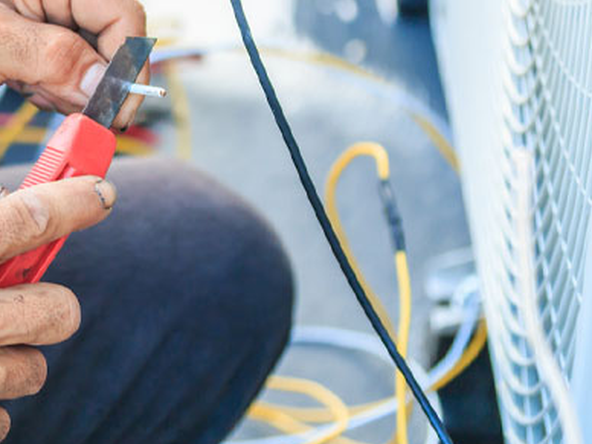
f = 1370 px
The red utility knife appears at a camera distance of 26.4 in.
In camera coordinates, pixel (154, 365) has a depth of 32.5 in.
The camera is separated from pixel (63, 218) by 25.6 in.
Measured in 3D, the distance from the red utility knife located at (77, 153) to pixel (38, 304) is 3.0 in.
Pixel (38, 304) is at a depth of 26.1 in.
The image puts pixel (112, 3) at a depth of 29.4 in.
